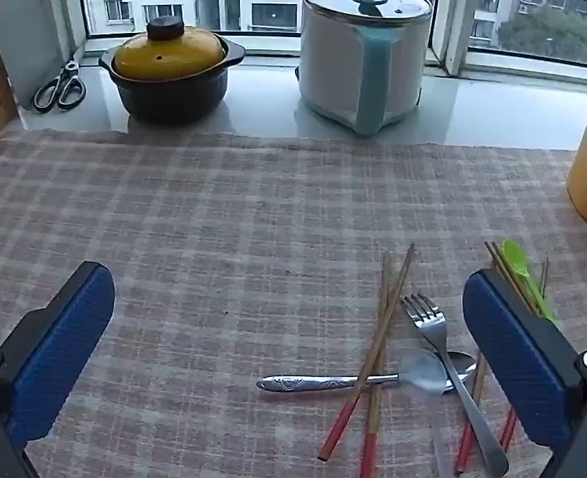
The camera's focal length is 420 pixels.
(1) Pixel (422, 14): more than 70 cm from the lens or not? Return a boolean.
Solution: False
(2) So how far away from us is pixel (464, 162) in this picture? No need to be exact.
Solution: 48 cm.
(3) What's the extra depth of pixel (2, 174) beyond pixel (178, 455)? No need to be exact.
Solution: 17 cm.
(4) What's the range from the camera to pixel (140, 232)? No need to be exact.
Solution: 40 cm.
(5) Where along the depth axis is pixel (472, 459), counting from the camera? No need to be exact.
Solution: 26 cm.
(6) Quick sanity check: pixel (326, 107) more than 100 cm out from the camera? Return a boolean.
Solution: False
